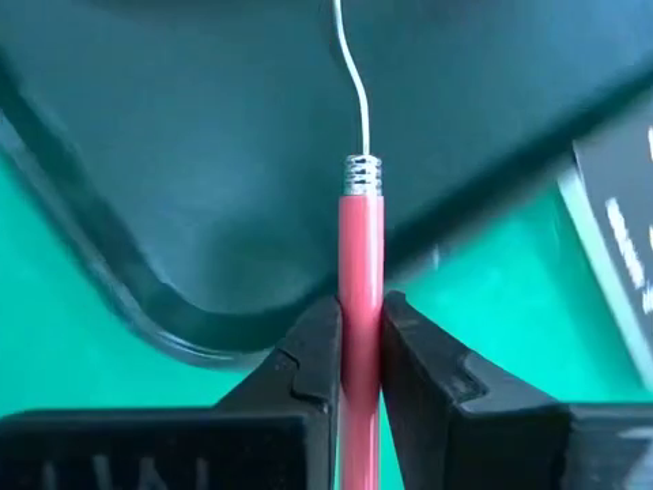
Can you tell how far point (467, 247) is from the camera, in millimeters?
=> 225 millimeters
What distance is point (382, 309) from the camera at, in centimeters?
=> 9.5 centimeters
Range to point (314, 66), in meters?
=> 0.212 meters
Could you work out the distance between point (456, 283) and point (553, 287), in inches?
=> 2.0 inches
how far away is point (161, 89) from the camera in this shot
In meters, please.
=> 0.212 meters
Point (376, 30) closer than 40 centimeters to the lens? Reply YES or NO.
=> YES
